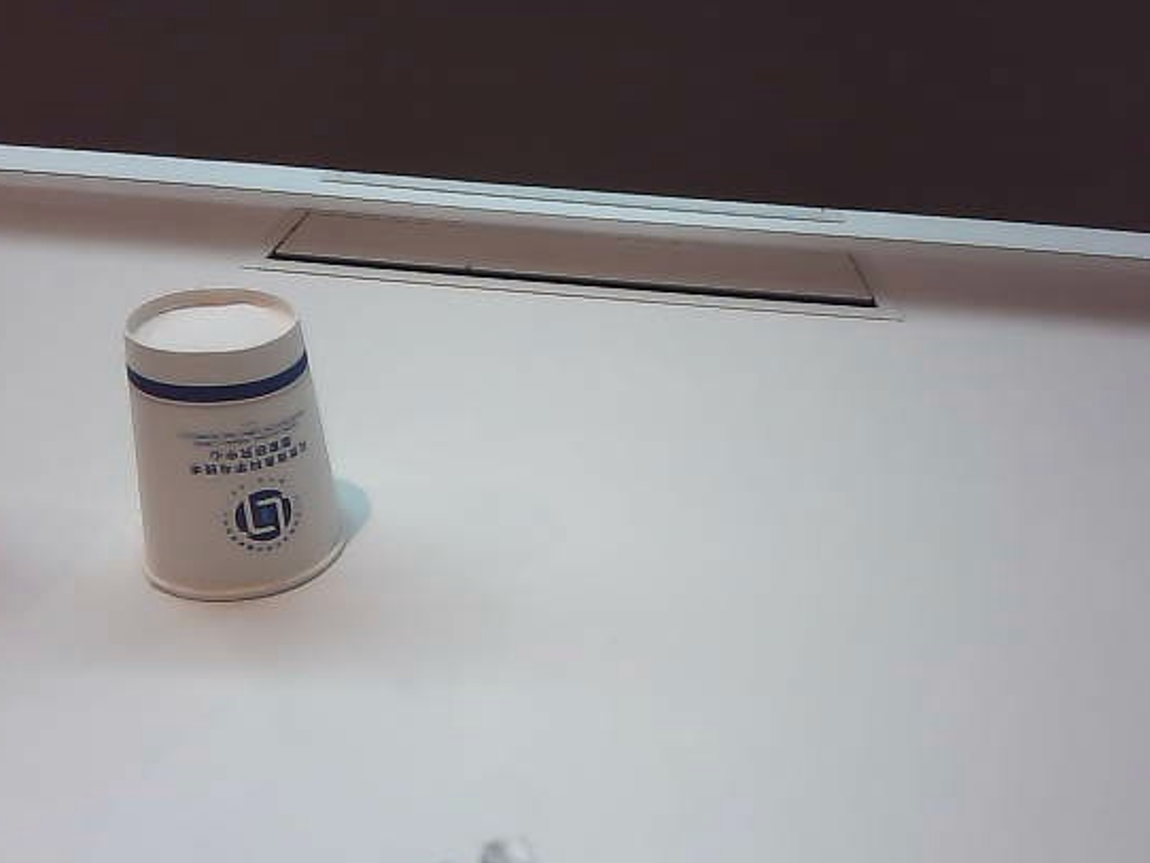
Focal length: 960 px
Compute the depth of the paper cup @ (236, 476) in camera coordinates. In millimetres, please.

The range from the camera to the paper cup @ (236, 476) is 307 millimetres.

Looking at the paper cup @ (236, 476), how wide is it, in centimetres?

To grasp the paper cup @ (236, 476), the gripper must open about 5.7 centimetres.

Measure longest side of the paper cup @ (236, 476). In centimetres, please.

The span of the paper cup @ (236, 476) along its longest direction is 10.4 centimetres.

